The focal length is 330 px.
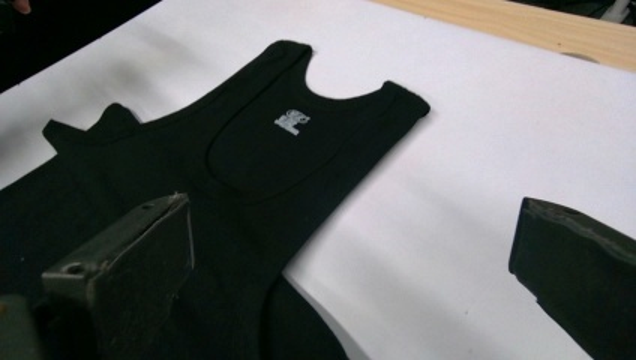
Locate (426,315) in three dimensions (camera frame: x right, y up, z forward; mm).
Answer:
(64, -80, 191)

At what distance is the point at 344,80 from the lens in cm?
32.5

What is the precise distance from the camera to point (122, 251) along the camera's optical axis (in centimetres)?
6.1

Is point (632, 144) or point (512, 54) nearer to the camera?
point (632, 144)

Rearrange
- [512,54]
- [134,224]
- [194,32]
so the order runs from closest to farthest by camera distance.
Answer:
[134,224], [512,54], [194,32]

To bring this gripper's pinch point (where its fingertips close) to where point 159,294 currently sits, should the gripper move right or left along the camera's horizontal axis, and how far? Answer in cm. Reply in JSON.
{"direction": "left", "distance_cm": 4.3}

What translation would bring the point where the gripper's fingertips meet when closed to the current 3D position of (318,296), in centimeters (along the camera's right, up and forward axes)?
(-0.8, -6.8, 9.8)

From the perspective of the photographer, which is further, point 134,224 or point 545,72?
point 545,72

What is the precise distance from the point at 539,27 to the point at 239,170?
1.133 ft

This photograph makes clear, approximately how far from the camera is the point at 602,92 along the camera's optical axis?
255 mm

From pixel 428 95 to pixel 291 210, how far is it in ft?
0.527

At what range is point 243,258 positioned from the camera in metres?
0.227

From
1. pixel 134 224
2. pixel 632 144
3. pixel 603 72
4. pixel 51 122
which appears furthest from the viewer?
pixel 51 122

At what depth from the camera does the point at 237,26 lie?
431 mm

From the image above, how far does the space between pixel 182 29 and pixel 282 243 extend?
0.383 metres

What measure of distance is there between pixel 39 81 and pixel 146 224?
54.6cm

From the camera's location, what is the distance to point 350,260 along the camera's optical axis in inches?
8.63

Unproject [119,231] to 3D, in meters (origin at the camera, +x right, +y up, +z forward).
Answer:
(-0.041, -0.011, 0.068)

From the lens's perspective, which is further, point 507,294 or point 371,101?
point 371,101

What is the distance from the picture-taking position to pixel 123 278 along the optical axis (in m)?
0.060

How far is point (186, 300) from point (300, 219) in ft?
0.307

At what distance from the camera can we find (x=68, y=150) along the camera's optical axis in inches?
12.97

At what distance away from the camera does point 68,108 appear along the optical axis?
400mm

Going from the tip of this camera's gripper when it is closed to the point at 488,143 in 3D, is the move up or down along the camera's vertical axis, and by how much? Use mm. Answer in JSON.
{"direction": "up", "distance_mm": 35}

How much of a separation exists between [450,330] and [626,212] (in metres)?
0.134

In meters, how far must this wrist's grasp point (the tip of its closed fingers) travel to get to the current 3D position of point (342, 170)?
0.146

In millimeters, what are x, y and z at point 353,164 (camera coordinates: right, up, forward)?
(28, 12, 258)
